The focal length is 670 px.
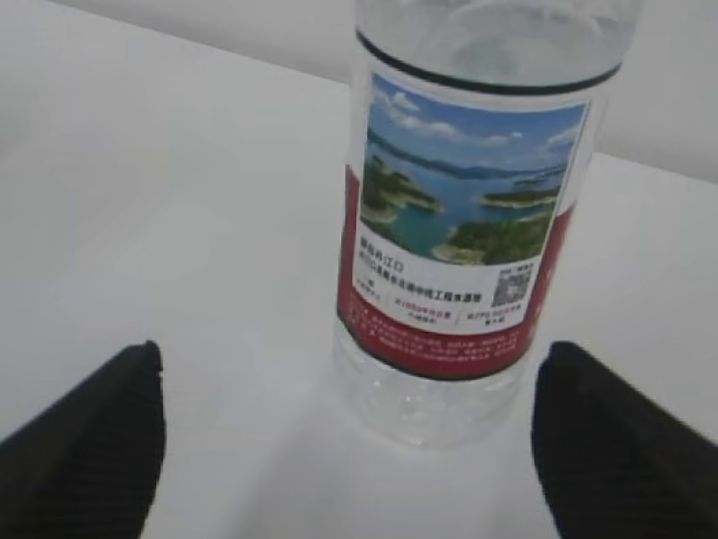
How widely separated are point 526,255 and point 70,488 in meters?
0.119

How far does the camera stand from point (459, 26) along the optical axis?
0.444 ft

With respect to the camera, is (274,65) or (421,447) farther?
(274,65)

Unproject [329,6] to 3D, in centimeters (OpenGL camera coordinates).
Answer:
(-1.8, 15.8, -39.6)

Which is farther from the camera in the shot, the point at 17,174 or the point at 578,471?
the point at 17,174

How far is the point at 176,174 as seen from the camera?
0.325 metres

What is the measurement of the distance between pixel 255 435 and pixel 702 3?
28.1 centimetres

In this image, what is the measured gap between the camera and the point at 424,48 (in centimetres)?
13.9

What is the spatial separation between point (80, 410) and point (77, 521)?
0.048ft

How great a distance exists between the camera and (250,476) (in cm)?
20.8

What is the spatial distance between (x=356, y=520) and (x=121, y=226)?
16.6 centimetres

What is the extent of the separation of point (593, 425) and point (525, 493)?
12.5 centimetres

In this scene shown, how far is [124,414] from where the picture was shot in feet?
0.315

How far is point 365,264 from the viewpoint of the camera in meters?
0.183

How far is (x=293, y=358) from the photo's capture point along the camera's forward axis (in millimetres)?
243

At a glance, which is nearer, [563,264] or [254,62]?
[563,264]

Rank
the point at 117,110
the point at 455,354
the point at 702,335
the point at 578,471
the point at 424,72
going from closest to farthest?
the point at 578,471 → the point at 424,72 → the point at 455,354 → the point at 702,335 → the point at 117,110

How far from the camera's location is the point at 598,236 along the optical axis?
306mm

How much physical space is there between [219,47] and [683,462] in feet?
1.404

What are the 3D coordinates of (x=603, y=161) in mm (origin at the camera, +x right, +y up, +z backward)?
(130, 58, -357)

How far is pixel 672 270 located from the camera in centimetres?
29.2

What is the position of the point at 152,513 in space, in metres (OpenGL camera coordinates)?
(-0.059, -0.069, -0.197)

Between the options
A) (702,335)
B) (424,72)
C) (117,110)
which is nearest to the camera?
(424,72)
